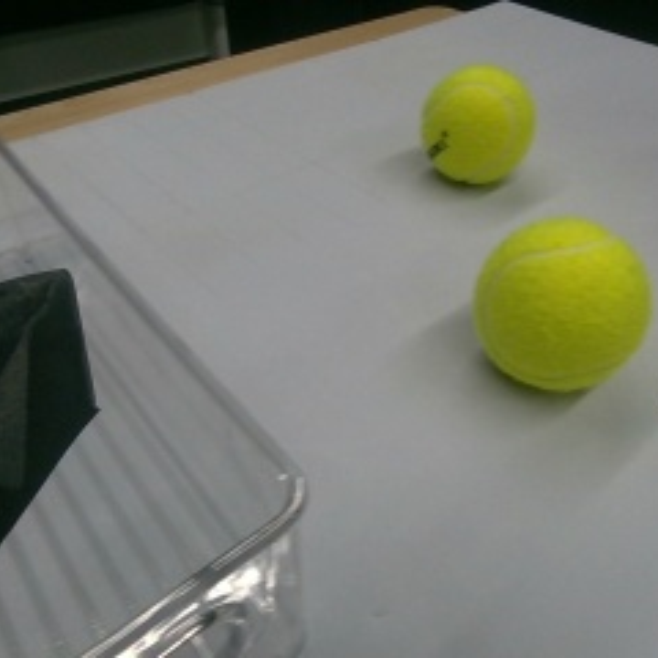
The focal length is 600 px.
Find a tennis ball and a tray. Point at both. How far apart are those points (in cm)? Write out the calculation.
Tennis ball: pixel (563, 286), depth ≈ 20.3 cm
Tray: pixel (143, 568), depth ≈ 18.4 cm
Gap across the image ≈ 16.3 cm
Depth gap = 20.3 - 18.4 = 1.9 cm
Straight-line distance = √(gap across the image² + depth gap²) = √(16.3² + 1.9²) = 16.4 cm
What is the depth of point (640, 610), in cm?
17.8
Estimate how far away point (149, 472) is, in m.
0.210
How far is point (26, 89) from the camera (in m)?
1.457
